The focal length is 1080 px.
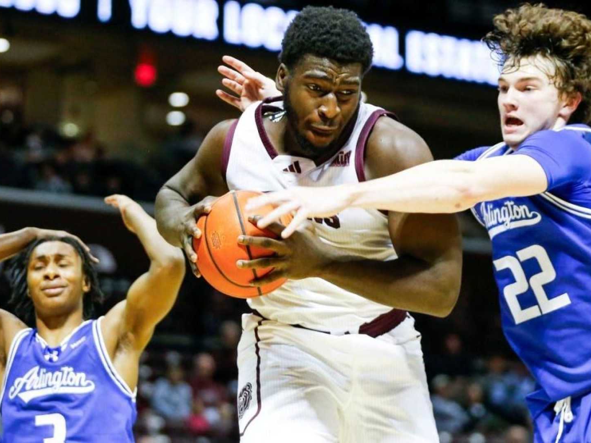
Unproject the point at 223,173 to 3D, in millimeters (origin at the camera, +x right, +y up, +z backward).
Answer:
(-256, 169, -3805)

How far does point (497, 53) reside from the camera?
12.8 feet

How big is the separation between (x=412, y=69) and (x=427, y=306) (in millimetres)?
11098

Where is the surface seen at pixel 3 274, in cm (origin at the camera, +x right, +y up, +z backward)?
(-326, -59, -1205)

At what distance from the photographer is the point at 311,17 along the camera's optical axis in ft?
11.6

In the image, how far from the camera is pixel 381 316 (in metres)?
3.82

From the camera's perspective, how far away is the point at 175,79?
18.6 m

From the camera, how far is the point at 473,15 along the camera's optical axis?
49.5 feet

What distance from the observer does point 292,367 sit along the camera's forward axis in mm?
3700

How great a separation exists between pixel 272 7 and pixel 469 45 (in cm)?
308

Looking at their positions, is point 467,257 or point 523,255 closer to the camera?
point 523,255

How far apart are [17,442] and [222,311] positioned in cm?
905

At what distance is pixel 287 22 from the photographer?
1313cm

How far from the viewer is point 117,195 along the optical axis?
517 cm

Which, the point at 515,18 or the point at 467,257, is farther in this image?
the point at 467,257

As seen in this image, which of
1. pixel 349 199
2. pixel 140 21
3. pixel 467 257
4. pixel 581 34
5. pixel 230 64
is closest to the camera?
pixel 349 199

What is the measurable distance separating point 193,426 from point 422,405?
280 inches

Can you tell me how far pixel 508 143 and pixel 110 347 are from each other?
89.4 inches

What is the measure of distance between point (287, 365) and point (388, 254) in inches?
20.5

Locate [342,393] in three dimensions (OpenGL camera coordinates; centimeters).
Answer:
(16, -59, -370)

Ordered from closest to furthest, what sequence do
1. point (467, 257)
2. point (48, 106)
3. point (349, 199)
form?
1. point (349, 199)
2. point (467, 257)
3. point (48, 106)

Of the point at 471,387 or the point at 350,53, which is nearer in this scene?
the point at 350,53

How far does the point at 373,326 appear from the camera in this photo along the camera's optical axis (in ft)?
12.5
